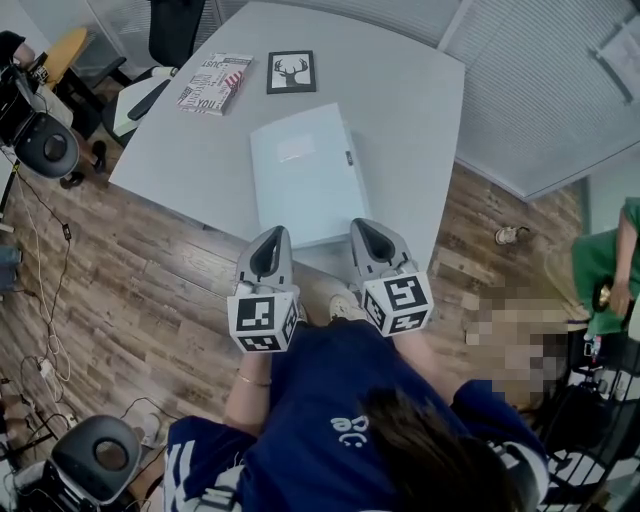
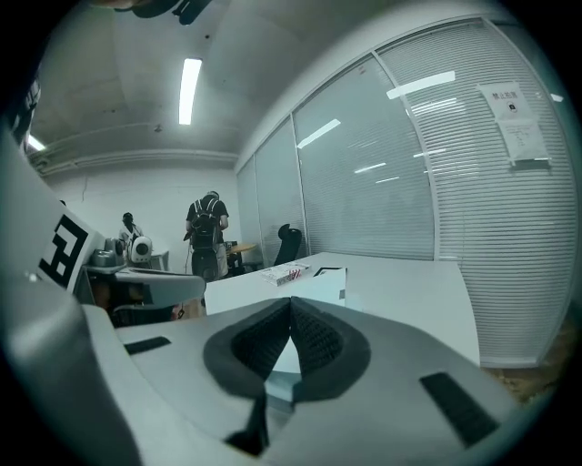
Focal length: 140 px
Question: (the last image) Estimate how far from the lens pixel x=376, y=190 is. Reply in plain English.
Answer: Somewhere near 81.6 centimetres.

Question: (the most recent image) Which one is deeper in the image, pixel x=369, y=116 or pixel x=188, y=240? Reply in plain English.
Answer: That would be pixel x=188, y=240.

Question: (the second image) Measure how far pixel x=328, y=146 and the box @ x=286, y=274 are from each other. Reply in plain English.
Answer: Looks like 108.7 centimetres.

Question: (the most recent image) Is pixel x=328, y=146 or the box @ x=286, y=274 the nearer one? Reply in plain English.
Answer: The box @ x=286, y=274 is in front.

